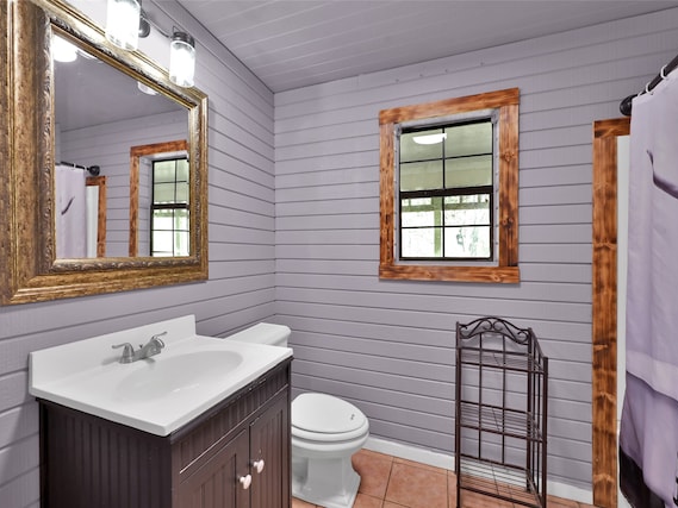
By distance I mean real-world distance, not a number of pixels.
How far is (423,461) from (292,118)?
98.4 inches

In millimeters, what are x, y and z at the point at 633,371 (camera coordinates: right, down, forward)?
(1268, 511, 1472)

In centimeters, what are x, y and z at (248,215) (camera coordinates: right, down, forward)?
(-60, -25, 211)

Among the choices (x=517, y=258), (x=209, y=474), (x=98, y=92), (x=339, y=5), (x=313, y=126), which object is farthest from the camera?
(x=313, y=126)

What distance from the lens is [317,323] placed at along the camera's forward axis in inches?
92.0

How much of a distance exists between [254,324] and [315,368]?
22.3 inches

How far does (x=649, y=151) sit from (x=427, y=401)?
169 cm

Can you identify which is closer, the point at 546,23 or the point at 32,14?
the point at 32,14

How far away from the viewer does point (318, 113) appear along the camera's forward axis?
2310 millimetres

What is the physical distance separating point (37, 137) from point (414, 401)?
2.27 m

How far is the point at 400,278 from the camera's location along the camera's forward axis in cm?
212

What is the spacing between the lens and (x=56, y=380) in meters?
1.02

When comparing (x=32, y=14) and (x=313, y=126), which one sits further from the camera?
(x=313, y=126)

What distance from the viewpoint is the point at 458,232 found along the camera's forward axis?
230cm

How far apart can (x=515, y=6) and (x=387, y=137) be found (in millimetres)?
869

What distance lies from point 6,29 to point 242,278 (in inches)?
57.3

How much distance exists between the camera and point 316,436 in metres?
1.64

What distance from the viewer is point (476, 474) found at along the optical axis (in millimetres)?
1985

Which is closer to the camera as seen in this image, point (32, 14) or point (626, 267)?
point (32, 14)

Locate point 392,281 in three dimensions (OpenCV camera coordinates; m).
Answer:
(0.35, 0.18, 2.16)

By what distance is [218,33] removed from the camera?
176cm

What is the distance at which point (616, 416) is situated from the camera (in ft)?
5.85

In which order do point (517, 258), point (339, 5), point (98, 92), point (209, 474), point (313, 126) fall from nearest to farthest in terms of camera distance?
point (209, 474), point (98, 92), point (339, 5), point (517, 258), point (313, 126)
